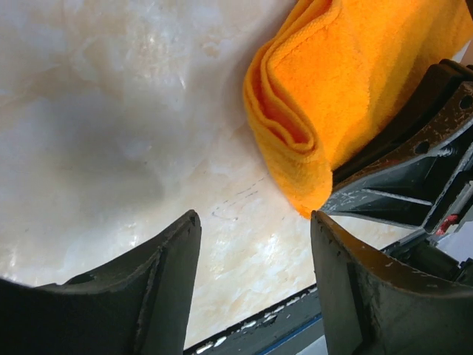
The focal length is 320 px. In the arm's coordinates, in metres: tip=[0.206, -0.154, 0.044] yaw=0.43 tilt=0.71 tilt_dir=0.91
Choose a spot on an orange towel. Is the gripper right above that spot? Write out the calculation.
Orange towel: at (335, 73)
Going straight down, the gripper lands at: (213, 184)
Offset right in the image ≈ 0.070 m
Offset up in the image ≈ 0.052 m
Image right, in the arm's axes = (cos(yaw), sin(yaw)) = (cos(0.43), sin(0.43)) = (0.909, 0.417)
Image up, in the arm's axes = (-sin(yaw), cos(yaw)) = (-0.417, 0.909)
Move = offset right · image right + offset up · image up = 0.070 · (0.909, 0.417) + 0.052 · (-0.417, 0.909) = (0.042, 0.076) m
New position = tip + move = (0.206, -0.154) + (0.042, 0.076) = (0.248, -0.078) m
Length of the move = √(0.042² + 0.076²) = 0.087 m
Lined up (within 0.02 m)? 0.087 ≥ 0.02, so no
